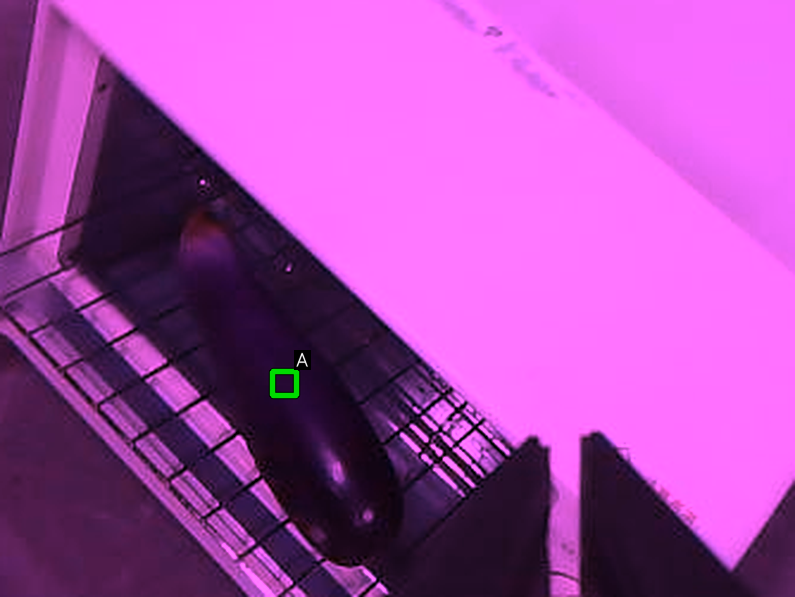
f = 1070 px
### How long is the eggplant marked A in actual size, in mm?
Around 177 millimetres

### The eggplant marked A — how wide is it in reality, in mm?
Around 49 millimetres

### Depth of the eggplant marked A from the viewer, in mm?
Around 467 millimetres

